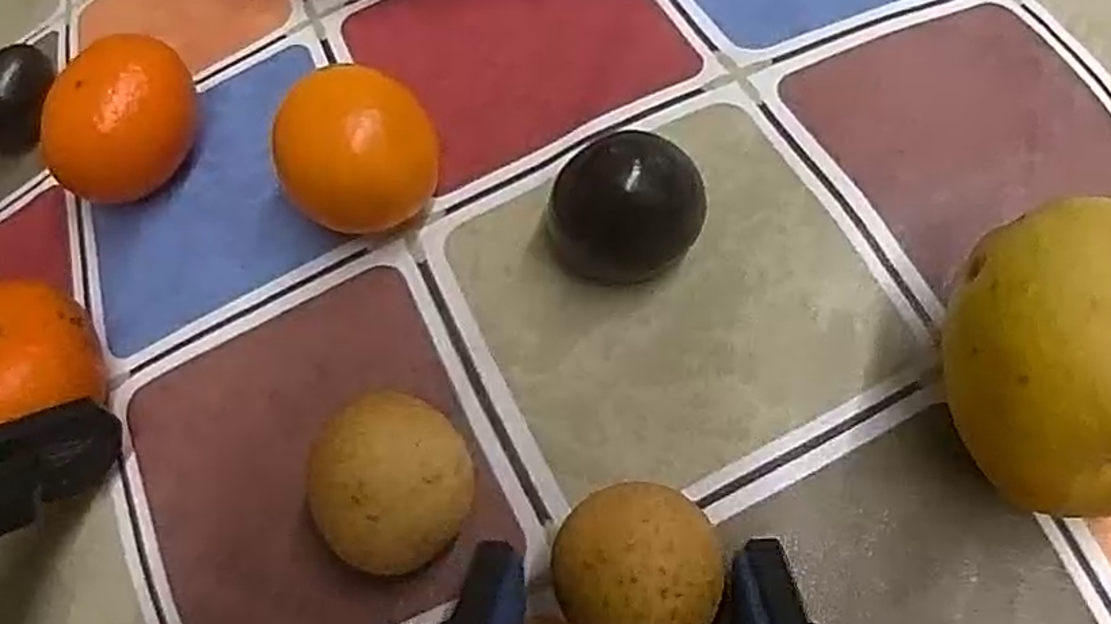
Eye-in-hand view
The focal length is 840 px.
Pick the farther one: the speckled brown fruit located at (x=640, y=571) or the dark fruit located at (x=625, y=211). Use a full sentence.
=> From the camera's viewpoint, the farther of the speckled brown fruit located at (x=640, y=571) and the dark fruit located at (x=625, y=211) is the dark fruit.
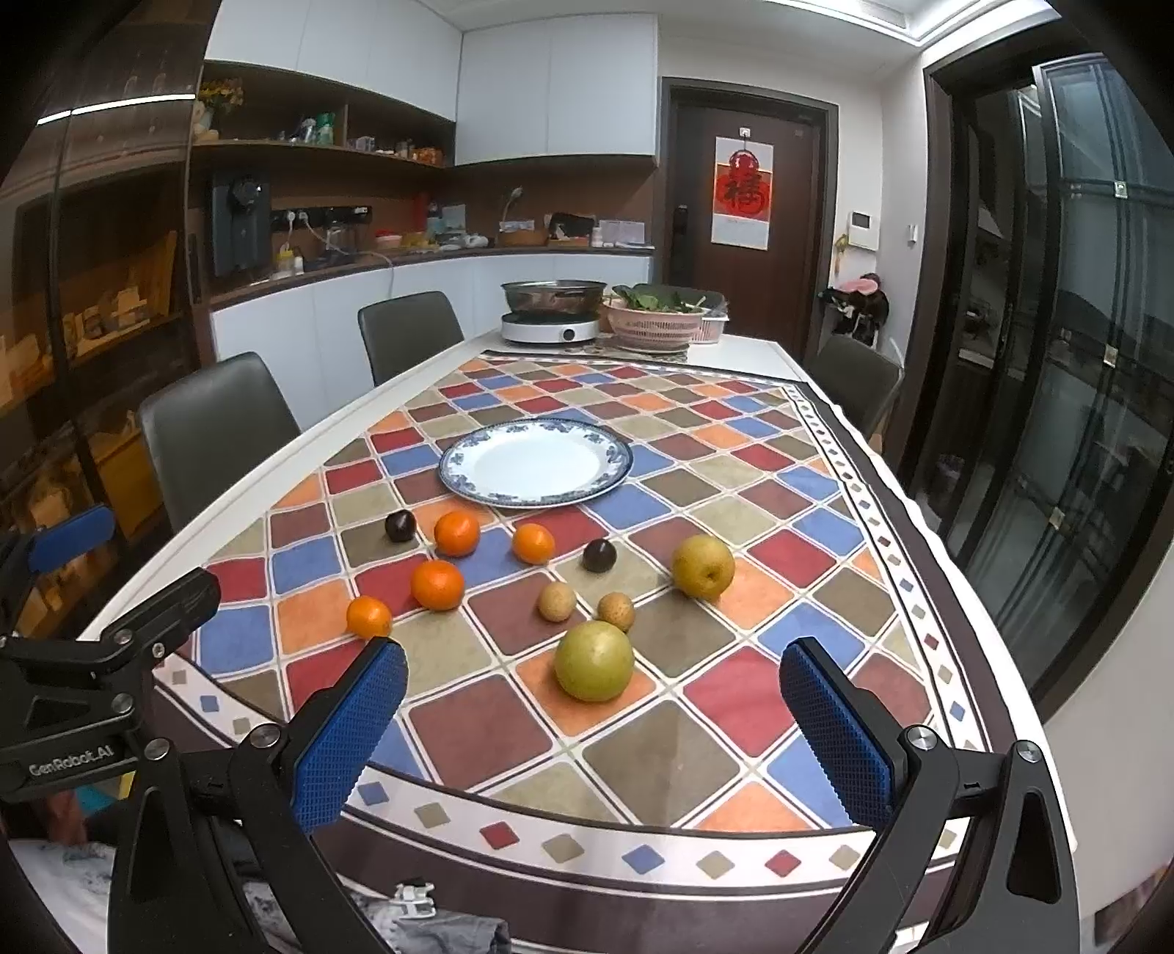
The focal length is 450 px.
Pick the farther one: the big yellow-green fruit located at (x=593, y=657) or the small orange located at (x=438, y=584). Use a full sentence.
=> From the camera's viewpoint, the farther of the big yellow-green fruit located at (x=593, y=657) and the small orange located at (x=438, y=584) is the small orange.
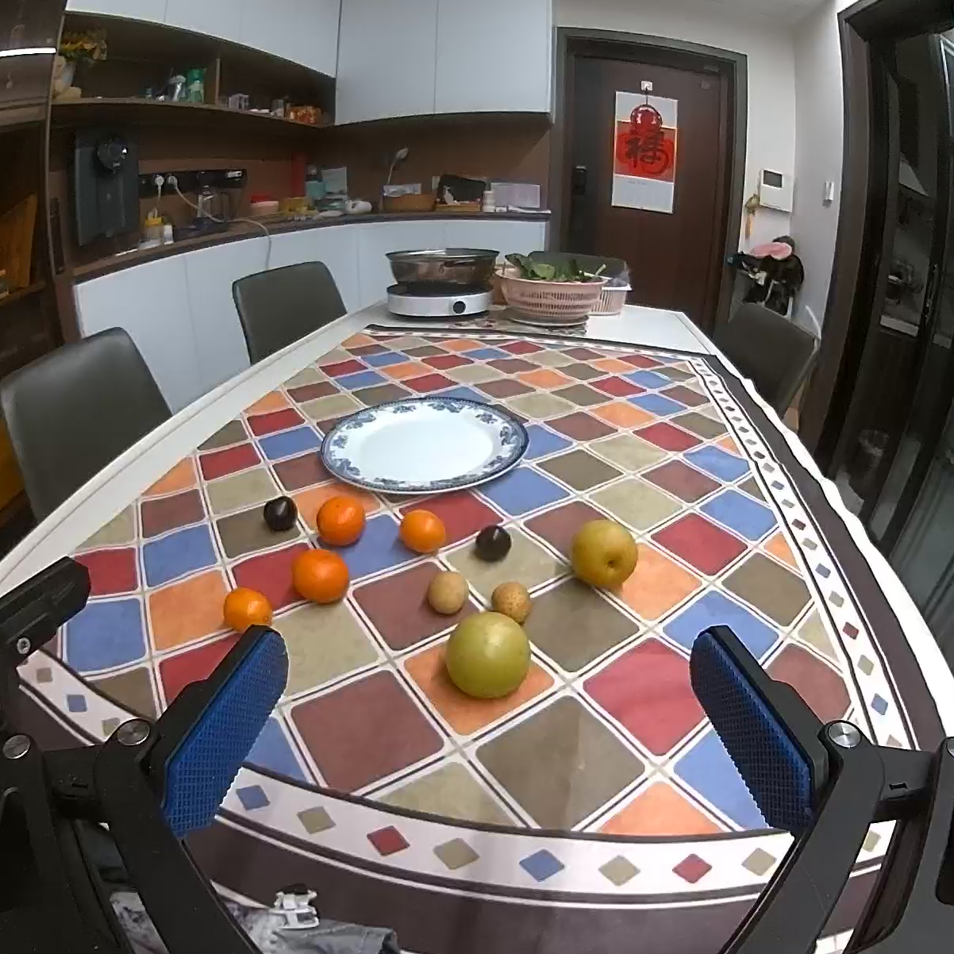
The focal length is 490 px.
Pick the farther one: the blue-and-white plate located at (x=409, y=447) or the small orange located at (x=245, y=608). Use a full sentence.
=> From the camera's viewpoint, the farther of the blue-and-white plate located at (x=409, y=447) and the small orange located at (x=245, y=608) is the blue-and-white plate.
